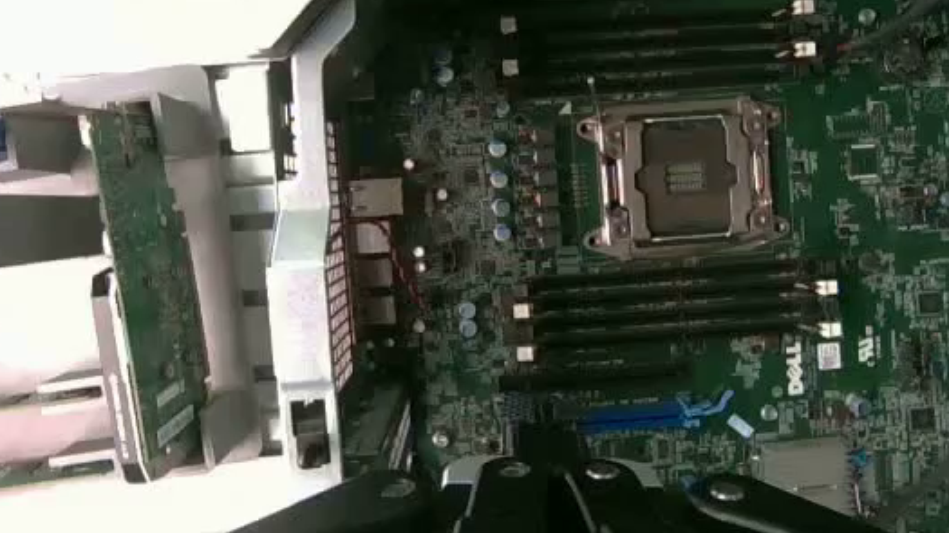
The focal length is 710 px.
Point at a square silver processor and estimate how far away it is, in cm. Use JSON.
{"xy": [684, 168], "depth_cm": 35.1}
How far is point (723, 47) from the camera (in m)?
0.352
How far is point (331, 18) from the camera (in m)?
0.217
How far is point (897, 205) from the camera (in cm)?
35.5
